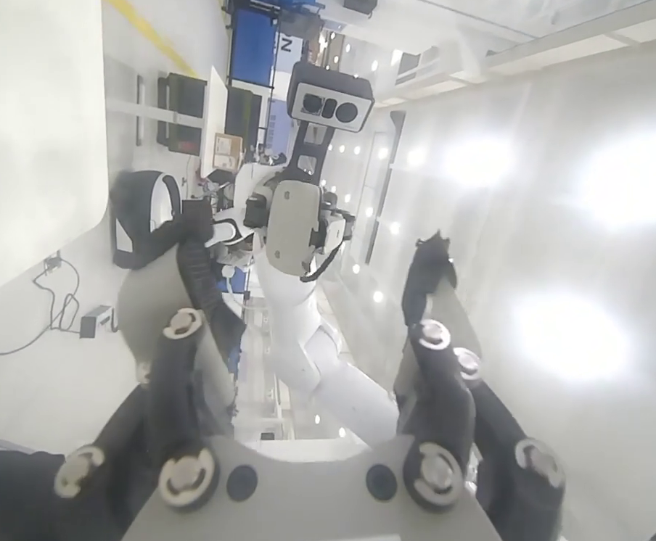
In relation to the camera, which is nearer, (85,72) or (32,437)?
(85,72)

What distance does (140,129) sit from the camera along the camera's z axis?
7.654 ft

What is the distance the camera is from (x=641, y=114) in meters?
3.61

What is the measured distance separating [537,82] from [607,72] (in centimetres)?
74.8

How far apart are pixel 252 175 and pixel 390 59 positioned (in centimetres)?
678.7

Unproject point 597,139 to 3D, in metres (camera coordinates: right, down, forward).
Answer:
(3.246, -1.595, 3.897)

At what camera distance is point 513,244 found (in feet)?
14.90

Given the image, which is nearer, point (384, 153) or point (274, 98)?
point (274, 98)

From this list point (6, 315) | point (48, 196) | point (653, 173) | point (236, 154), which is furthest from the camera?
point (653, 173)

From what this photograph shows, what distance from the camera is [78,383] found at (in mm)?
1900

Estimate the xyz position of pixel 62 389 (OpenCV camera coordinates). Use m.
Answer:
(-1.418, 0.624, 1.728)

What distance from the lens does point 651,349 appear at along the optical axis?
3.51 meters

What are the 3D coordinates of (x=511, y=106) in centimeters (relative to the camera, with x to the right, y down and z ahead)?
(263.5, -238.5, 459.7)

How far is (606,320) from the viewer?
382.6 centimetres

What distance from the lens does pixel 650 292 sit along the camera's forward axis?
3531 millimetres

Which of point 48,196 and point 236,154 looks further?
point 236,154

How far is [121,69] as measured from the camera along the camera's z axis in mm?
1923

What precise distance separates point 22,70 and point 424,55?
20.918ft

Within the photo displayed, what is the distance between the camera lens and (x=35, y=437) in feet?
5.06

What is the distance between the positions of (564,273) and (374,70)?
4818mm

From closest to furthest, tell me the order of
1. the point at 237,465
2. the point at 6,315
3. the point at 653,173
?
1. the point at 237,465
2. the point at 6,315
3. the point at 653,173

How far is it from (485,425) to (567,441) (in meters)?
5.21
